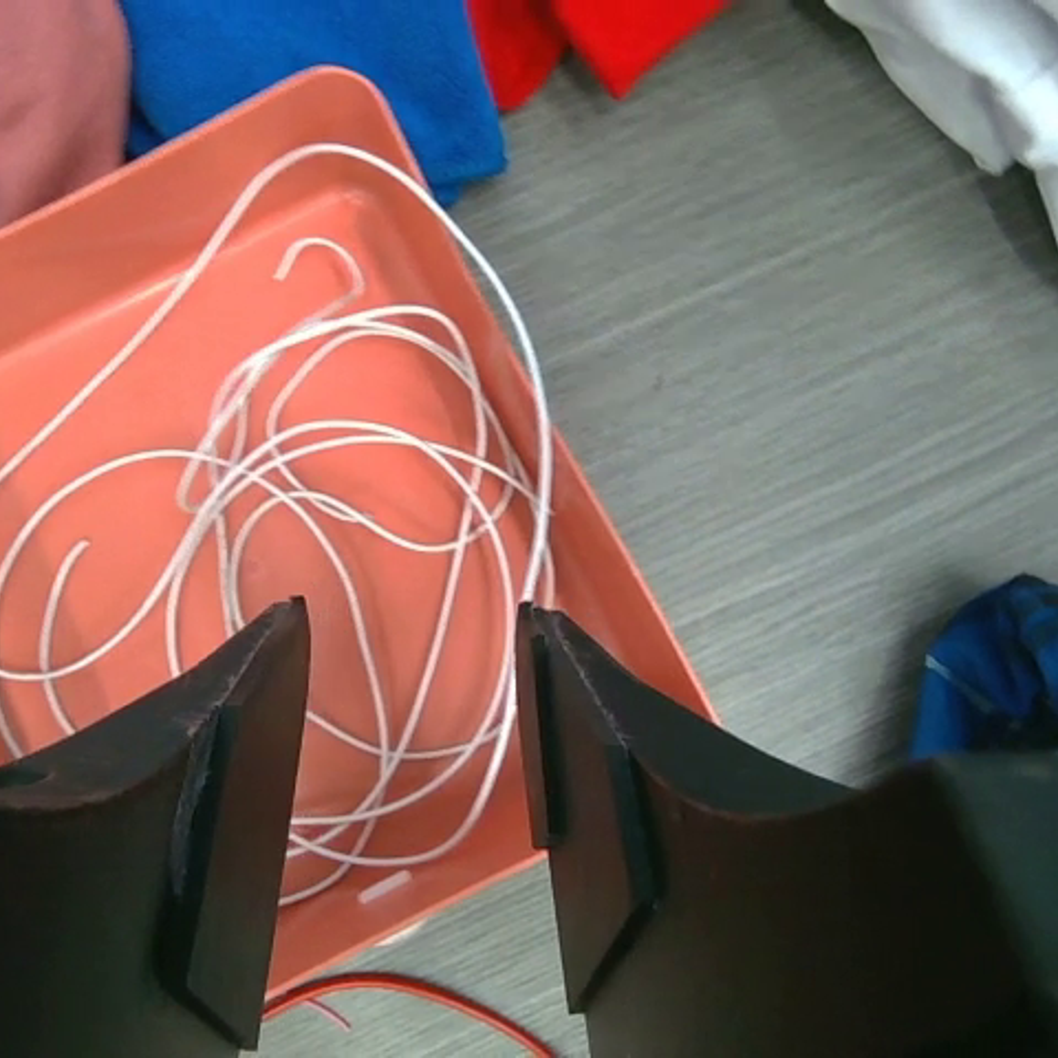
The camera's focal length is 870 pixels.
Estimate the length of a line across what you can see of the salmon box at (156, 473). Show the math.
Physical size ≈ 19.2 cm
Opposite edges: (25, 221), (396, 932)
Size in pixels = √((396 − 25)² + (932 − 221)²) = 802 px
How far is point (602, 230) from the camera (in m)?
0.27
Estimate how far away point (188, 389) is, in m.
0.27
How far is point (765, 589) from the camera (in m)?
0.26
